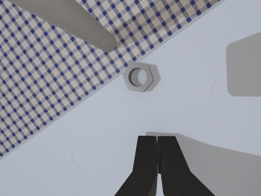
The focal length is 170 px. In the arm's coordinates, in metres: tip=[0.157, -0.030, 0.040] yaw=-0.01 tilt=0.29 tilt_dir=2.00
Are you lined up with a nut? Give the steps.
Nut: at (129, 73)
Spot straight below the gripper: (156, 143)
Offset right in the image ≈ -0.016 m
Offset up in the image ≈ 0.044 m
Image right, in the arm's axes = (cos(yaw), sin(yaw)) = (cos(-0.01), sin(-0.01)) = (1.000, -0.010)
Image up, in the arm's axes = (-sin(yaw), cos(yaw)) = (0.010, 1.000)
Move = offset right * image right + offset up * image up = -0.016 * (1.000, -0.010) + 0.044 * (0.010, 1.000) = (-0.016, 0.044) m
Target = tip + move = (0.157, -0.030) + (-0.016, 0.044) = (0.141, 0.014) m
Length of the move = sqrt((-0.016)^2 + 0.044^2) = 0.047 m
Lined up (within 0.02 m)? 0.047 >= 0.02, so no
